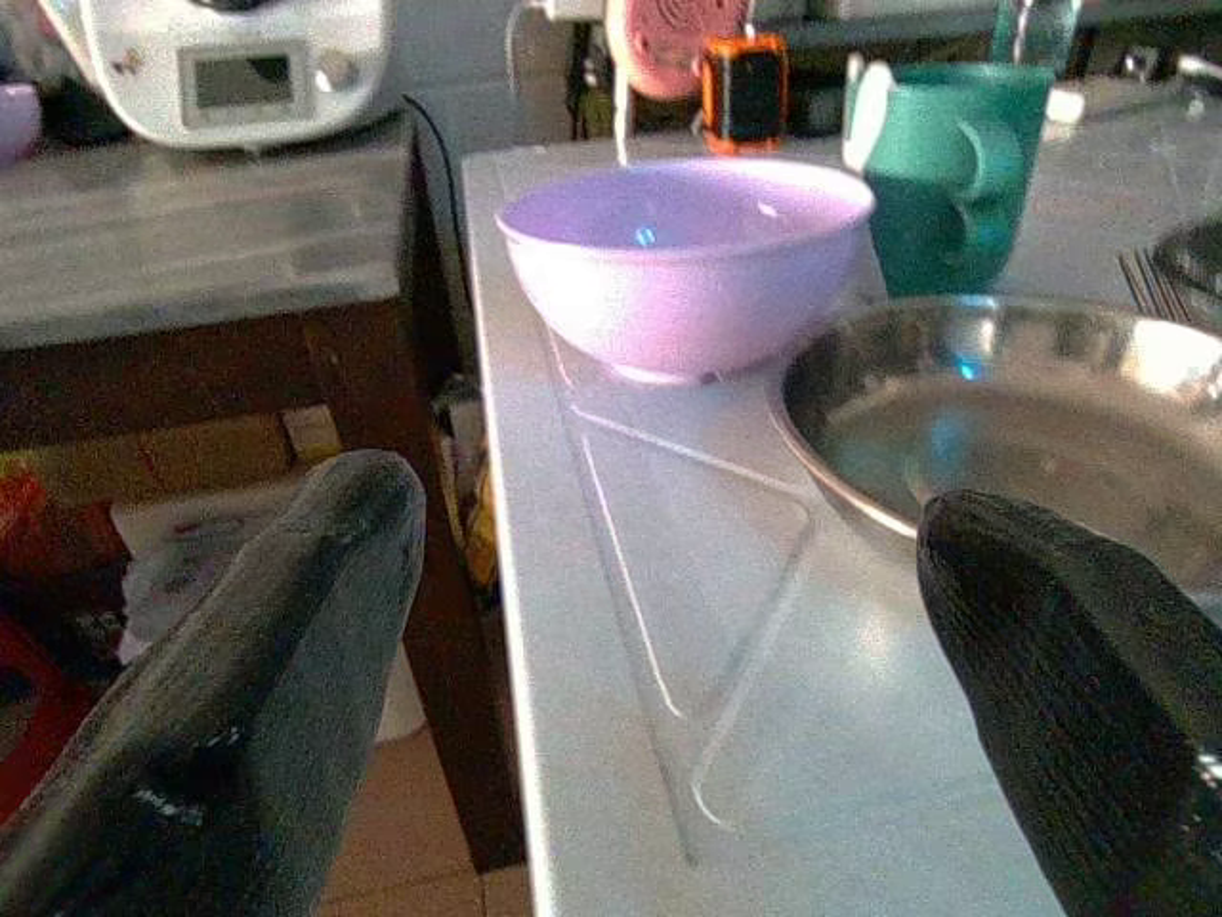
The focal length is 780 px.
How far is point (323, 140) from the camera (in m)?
0.786
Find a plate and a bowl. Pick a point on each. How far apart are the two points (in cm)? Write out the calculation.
Plate: at (1079, 409), depth ~ 25.8 cm
Bowl: at (676, 268), depth ~ 24.6 cm
Gap in the image plane ~ 14.3 cm
Depth gap = 25.8 - 24.6 = 1.2 cm
Total distance = sqrt(gap in the image plane**2 + depth gap**2) = sqrt(14.3**2 + 1.2**2) = 14.4 cm
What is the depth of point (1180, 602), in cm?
7.0
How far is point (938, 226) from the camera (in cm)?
31.6
